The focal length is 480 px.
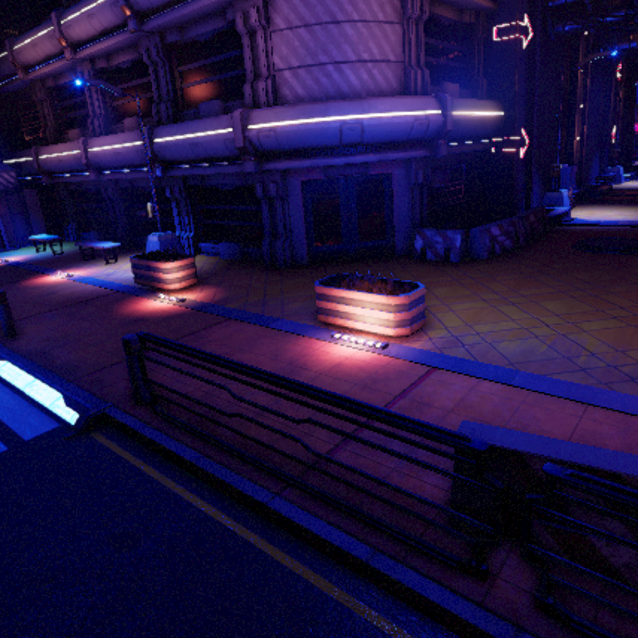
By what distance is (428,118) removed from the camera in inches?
512

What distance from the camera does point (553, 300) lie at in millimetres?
9978

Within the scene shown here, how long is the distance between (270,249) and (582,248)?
9.43m

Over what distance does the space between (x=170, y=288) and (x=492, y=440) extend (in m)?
10.8

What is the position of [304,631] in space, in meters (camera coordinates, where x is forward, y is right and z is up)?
(3.94, -0.10, -2.44)

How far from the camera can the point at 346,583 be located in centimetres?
430

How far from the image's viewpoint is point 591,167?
28.4 m

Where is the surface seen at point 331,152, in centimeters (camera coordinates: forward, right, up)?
(1296, 38, 466)

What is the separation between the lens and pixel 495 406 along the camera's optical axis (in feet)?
20.9

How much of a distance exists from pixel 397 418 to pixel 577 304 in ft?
24.2

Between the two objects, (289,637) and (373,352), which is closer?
(289,637)

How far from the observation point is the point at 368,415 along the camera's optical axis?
4.14 meters

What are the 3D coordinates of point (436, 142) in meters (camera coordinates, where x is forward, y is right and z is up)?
(13.82, 3.52, 5.31)

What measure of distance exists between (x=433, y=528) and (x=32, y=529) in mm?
4184

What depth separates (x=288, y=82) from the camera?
42.8 ft

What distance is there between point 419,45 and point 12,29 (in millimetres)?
21508

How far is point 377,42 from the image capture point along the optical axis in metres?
12.7

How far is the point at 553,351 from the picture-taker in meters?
7.73

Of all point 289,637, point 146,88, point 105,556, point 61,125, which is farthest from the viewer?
point 61,125

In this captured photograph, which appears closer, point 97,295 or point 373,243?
point 97,295

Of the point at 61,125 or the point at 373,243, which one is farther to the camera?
the point at 61,125

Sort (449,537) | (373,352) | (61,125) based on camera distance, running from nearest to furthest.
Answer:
(449,537) → (373,352) → (61,125)

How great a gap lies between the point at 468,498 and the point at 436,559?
22.7 inches
